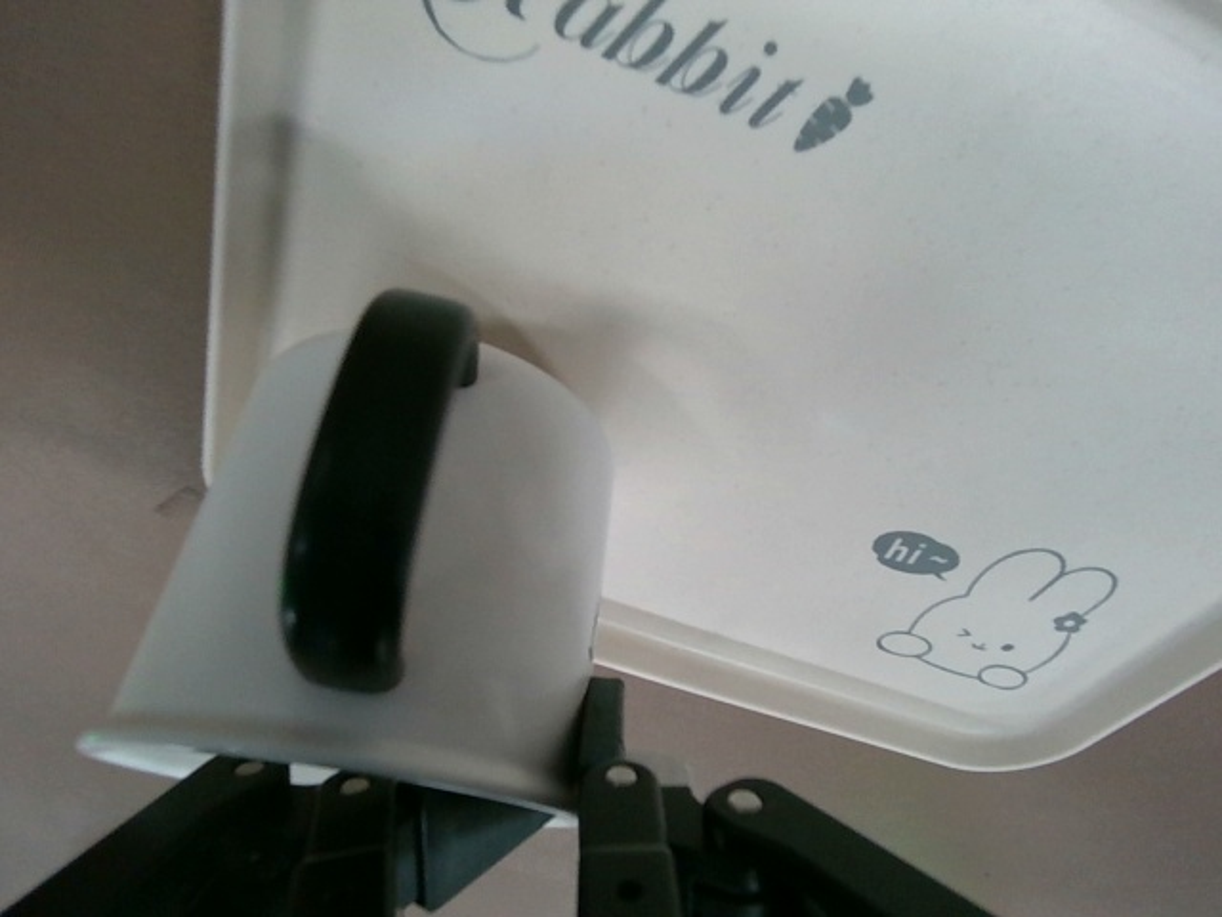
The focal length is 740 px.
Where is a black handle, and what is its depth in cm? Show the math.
Location: (413, 348)
Edges: (325, 685), (422, 296)
Size in the image = sqrt((422 - 325)**2 + (685 - 296)**2) = 401 px
Actual size ~ 6.3 cm
Distance = focal length * actual size / size in the image = 740 * 6.3 / 401 = 11.6 cm
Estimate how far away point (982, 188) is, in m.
0.151
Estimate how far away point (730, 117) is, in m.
0.146
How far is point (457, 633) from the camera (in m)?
0.116
